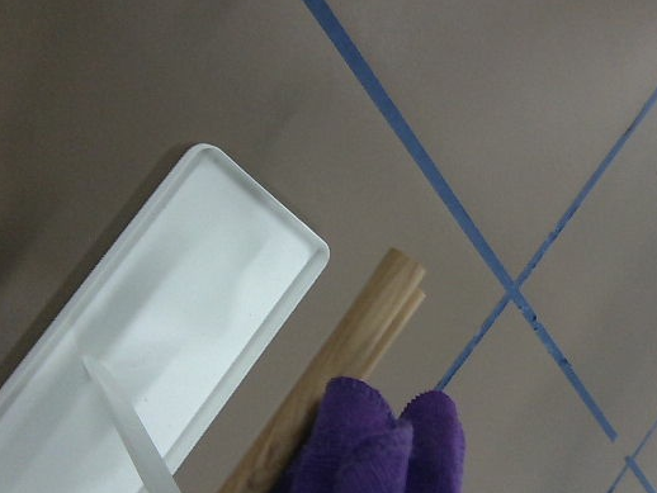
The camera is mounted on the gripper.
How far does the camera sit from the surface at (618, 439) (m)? 0.68 meters.
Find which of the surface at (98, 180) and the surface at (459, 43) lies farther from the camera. The surface at (459, 43).
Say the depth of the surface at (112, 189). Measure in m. 0.27 meters.
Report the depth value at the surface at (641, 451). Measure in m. 0.73 meters.
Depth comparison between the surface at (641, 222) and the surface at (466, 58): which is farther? The surface at (641, 222).
